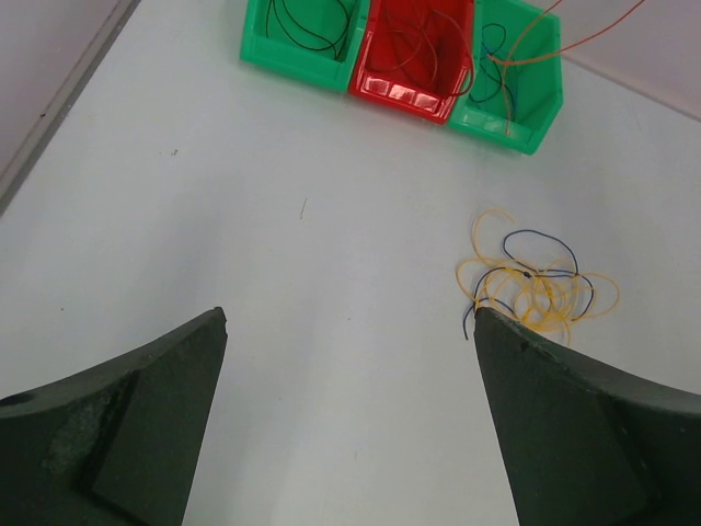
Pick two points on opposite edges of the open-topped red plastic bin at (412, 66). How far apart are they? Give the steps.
Real size ≈ 12.2 cm
Edge pixels: (365, 36), (470, 65)
Size in pixels = √((470 − 365)² + (65 − 36)²) = 109 px
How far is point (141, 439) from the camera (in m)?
0.090
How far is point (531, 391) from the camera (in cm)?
10.3
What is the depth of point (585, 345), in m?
0.487
